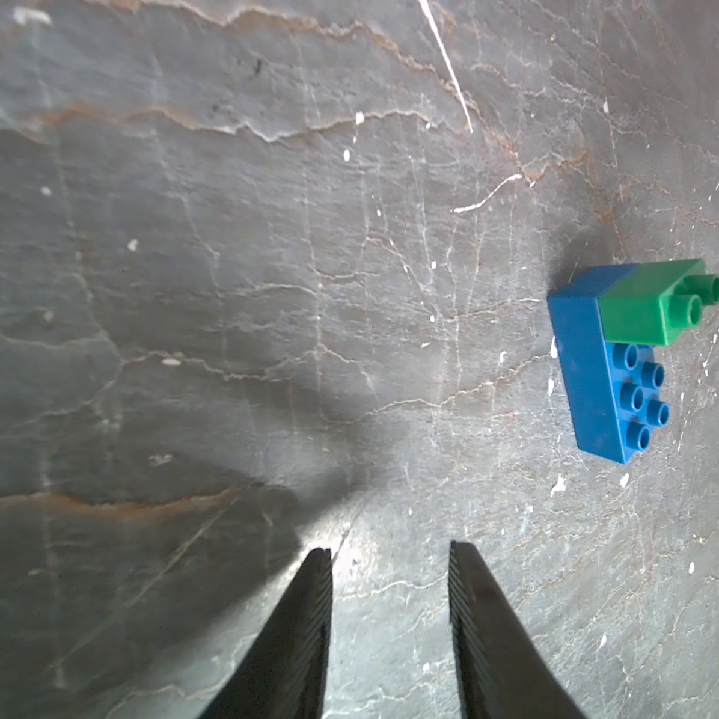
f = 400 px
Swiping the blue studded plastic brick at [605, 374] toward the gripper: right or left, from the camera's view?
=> left
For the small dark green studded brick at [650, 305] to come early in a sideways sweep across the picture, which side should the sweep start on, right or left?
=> right
